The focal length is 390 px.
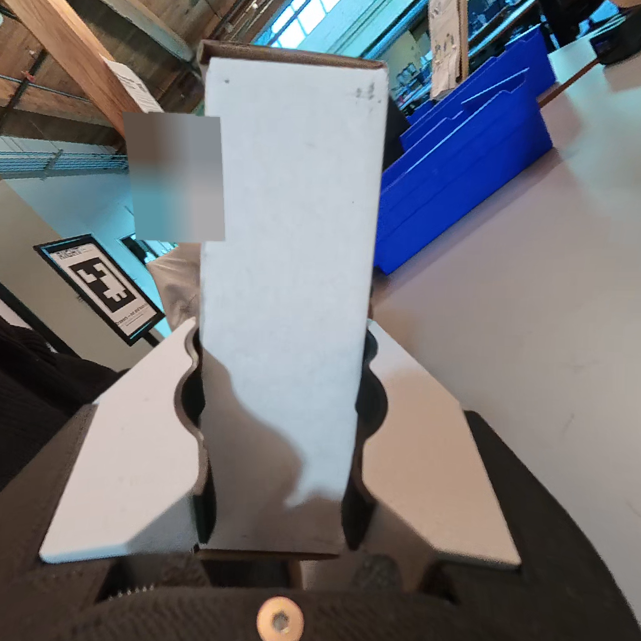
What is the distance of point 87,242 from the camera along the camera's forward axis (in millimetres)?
1046

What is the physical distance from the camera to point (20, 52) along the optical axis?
3513mm

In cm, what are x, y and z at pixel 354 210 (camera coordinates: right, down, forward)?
(0.9, -3.0, 11.4)

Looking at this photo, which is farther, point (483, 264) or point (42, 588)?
point (483, 264)

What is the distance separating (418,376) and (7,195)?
4.949 m

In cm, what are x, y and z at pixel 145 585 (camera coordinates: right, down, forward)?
(-3.0, 4.5, 6.0)

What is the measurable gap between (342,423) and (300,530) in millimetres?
44

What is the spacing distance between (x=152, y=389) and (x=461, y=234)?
0.521m

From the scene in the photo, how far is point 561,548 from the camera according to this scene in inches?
2.50

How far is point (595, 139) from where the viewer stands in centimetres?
49.7

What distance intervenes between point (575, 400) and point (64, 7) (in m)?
2.489

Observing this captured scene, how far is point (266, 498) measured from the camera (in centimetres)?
12.9

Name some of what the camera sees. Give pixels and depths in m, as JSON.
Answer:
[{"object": "white mailer box", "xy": [291, 192], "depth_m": 0.111}, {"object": "table", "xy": [573, 342], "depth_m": 0.260}, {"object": "framed marker sign", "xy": [103, 287], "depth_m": 0.984}]

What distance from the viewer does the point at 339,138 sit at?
4.35 inches

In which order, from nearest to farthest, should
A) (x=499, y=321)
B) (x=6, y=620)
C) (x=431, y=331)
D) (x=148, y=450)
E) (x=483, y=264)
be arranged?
(x=6, y=620), (x=148, y=450), (x=499, y=321), (x=431, y=331), (x=483, y=264)

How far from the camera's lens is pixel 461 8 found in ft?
3.601

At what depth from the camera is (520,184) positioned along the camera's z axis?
0.543 metres

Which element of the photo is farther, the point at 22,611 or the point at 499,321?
the point at 499,321
